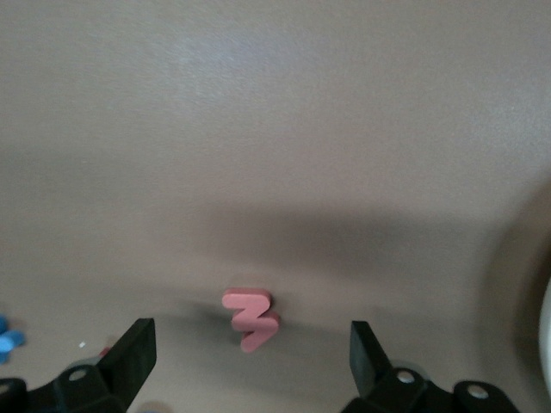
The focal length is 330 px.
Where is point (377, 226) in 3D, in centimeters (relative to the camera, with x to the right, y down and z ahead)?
(5.3, 1.0, 17.6)

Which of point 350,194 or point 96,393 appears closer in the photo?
point 96,393

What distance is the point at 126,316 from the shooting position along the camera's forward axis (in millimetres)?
189

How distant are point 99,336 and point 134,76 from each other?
0.481 feet

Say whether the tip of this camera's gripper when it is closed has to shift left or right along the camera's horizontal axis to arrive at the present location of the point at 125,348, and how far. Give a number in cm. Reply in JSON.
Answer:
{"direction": "left", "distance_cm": 4.6}

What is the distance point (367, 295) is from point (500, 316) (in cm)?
7.4

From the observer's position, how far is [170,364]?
0.193m

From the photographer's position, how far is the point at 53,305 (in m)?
0.188

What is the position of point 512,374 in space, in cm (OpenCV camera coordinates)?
(13.2, 9.4, 18.6)

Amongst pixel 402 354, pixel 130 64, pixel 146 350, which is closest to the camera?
pixel 146 350

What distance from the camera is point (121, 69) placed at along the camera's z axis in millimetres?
166

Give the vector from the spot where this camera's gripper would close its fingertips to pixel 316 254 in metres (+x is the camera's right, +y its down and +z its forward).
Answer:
(0.032, -0.035, 0.016)

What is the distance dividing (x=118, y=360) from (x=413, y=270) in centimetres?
14.6

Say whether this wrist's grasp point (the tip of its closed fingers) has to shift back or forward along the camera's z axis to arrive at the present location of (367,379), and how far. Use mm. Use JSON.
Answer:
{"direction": "back", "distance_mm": 44}

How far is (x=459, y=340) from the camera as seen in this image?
0.185 meters

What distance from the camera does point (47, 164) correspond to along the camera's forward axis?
0.175 metres

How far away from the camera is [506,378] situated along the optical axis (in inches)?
7.35

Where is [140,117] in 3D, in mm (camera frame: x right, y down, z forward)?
(-70, -46, 170)

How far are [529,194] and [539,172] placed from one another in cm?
1.2

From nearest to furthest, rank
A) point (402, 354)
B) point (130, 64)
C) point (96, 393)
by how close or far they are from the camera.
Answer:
point (96, 393), point (130, 64), point (402, 354)

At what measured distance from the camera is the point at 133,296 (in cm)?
18.6

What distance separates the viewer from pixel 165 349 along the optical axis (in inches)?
7.54

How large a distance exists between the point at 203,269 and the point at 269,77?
0.351ft

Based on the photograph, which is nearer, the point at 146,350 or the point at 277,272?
the point at 146,350

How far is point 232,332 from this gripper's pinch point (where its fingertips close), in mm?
31
